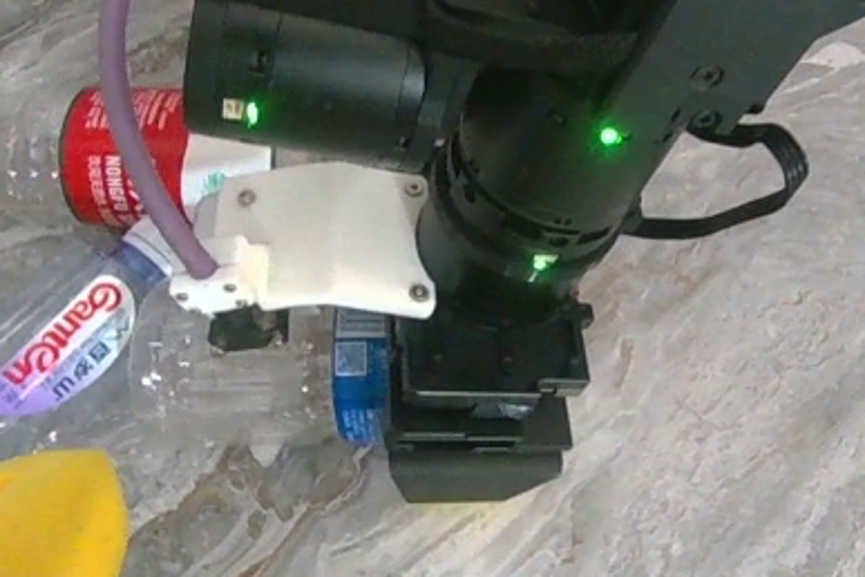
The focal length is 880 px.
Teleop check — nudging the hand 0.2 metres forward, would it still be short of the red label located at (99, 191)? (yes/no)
Yes.
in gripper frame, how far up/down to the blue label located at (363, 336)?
0.107 metres down.
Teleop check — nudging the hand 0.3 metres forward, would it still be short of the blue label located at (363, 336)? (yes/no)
No.
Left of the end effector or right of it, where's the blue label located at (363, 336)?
Left!
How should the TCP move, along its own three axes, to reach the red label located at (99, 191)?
0.190 metres left, 0.093 metres down, 0.254 metres forward.
